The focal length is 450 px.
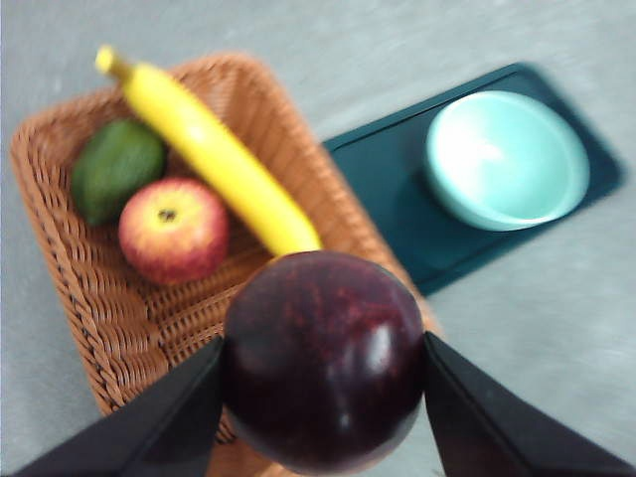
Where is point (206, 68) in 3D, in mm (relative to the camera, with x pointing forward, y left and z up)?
(356, 94, 135)

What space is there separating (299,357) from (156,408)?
3.0 centimetres

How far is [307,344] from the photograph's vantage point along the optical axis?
9.8cm

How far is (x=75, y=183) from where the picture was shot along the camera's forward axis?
12.48 inches

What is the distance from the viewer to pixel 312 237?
32.6 cm

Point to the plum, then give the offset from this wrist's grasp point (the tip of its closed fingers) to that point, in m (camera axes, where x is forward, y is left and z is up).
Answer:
(325, 361), offset (-0.027, 0.001, 0.003)

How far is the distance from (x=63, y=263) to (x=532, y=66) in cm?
47.8

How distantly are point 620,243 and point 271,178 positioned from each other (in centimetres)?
31.7

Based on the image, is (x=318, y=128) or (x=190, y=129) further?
(x=318, y=128)

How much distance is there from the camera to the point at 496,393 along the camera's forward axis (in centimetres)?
8.8

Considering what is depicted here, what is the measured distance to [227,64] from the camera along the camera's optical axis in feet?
1.183

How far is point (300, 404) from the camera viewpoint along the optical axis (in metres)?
0.096

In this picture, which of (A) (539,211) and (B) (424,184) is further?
(B) (424,184)

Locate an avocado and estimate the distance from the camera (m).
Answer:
(115, 169), 0.310 m

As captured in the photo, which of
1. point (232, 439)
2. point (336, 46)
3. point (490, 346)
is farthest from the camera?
point (336, 46)

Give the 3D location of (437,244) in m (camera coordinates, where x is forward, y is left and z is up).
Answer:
(0.385, -0.096, -0.005)

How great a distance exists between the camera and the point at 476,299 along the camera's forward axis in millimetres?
371

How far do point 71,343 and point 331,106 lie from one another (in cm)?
29.6

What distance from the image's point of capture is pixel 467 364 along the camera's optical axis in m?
0.102
